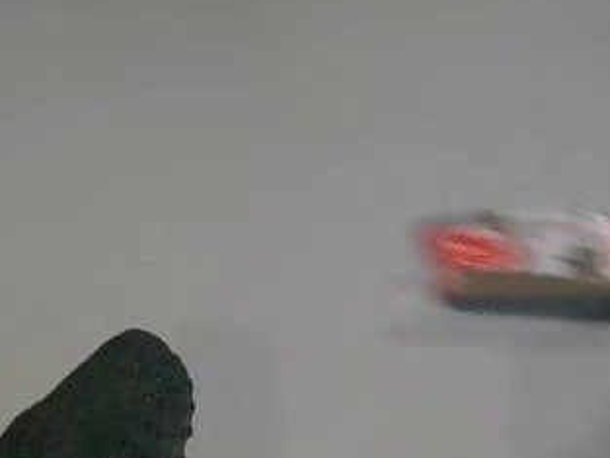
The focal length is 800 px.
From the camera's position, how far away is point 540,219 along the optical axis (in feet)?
0.891

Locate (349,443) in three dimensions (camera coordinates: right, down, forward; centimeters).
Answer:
(1.1, 5.4, 19.6)

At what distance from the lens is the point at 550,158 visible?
320 mm

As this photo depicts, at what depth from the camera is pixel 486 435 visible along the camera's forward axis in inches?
7.84

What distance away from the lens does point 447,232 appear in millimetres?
270

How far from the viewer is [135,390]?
8.7 centimetres

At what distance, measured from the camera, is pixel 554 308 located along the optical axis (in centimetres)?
24.3

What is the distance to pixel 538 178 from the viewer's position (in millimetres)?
307

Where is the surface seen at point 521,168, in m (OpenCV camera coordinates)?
(0.085, -0.024, 0.312)

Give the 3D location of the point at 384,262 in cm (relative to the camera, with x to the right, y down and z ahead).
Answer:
(2.6, 1.1, 25.8)

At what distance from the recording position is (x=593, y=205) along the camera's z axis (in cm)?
29.4

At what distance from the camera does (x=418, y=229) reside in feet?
0.897
